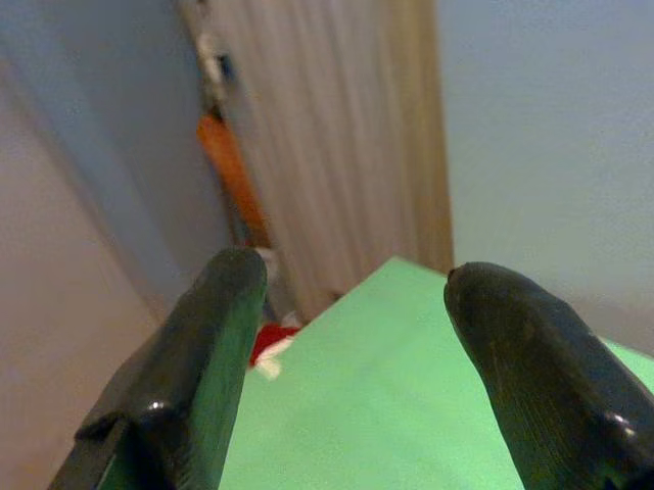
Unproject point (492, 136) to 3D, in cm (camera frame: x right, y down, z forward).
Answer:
(15.0, -10.3, 37.6)

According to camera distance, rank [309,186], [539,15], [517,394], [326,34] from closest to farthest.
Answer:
[517,394], [539,15], [326,34], [309,186]

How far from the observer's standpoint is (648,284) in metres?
0.36

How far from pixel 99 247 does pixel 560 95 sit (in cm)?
80.8

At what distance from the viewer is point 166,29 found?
82.5 cm

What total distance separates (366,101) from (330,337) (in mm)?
323

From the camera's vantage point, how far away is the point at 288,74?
24.34 inches

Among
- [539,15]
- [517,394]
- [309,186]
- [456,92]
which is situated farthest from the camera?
[309,186]

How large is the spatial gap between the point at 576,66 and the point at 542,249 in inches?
6.84

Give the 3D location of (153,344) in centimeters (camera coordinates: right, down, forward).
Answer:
(-2.7, 1.5, 6.4)

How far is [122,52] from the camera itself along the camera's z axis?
77.8 centimetres

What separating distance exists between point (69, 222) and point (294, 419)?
0.63 metres

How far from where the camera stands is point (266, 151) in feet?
2.46

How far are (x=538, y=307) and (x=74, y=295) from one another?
894mm

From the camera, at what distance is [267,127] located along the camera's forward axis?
2.344ft

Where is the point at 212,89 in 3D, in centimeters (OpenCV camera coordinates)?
(-19.7, -27.1, 69.9)

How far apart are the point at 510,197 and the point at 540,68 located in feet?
0.40

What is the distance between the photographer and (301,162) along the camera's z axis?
0.72m

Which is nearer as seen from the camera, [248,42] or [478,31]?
[478,31]

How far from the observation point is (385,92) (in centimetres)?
54.3

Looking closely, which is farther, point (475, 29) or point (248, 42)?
point (248, 42)

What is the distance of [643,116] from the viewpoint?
11.79 inches

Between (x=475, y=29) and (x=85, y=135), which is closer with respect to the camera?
(x=475, y=29)
